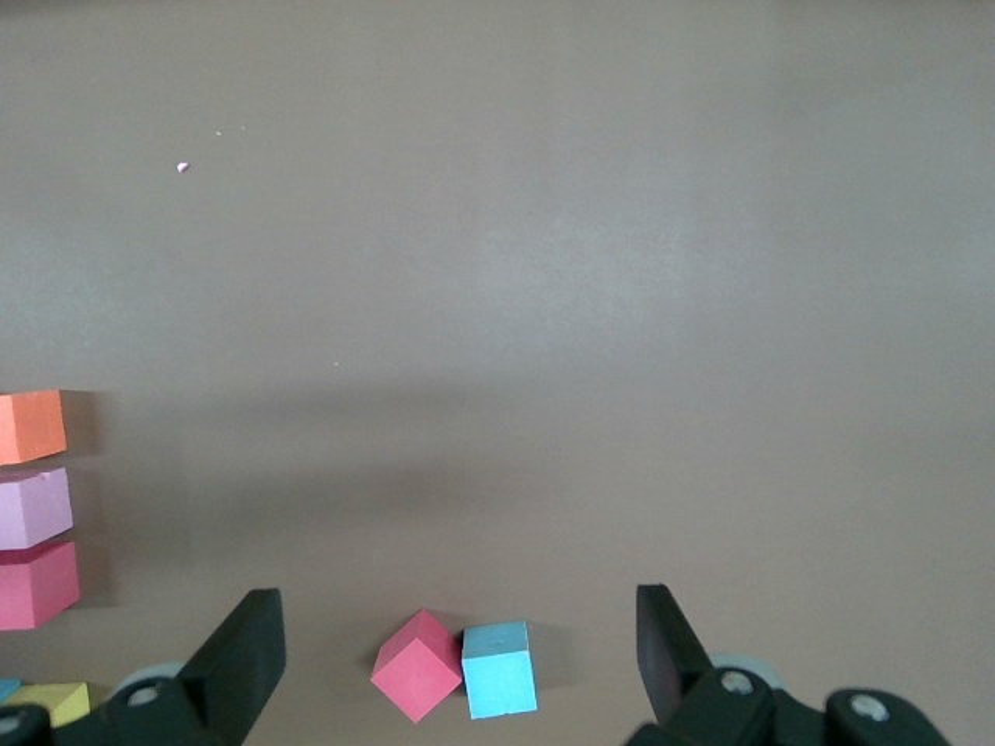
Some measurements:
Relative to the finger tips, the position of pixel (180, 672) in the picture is lower.
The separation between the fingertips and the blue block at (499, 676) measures 44 cm.
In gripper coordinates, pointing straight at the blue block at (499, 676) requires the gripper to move down.
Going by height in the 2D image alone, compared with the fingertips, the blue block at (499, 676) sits lower.
